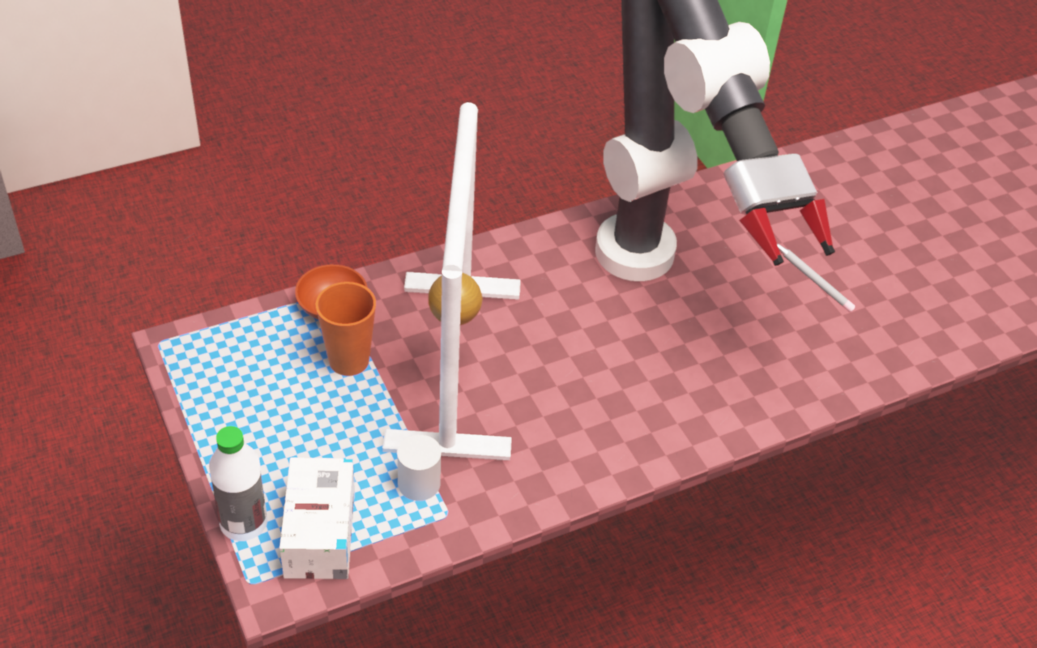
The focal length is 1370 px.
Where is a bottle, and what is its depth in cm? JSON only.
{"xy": [237, 486], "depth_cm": 153.8}
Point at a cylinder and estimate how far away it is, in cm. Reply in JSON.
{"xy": [419, 467], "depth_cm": 162.5}
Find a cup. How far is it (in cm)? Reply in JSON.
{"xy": [347, 338], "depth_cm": 173.0}
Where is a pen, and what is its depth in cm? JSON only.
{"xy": [817, 279], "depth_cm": 159.9}
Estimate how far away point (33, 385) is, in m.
2.77
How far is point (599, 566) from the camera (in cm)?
255.5
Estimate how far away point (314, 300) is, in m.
1.88
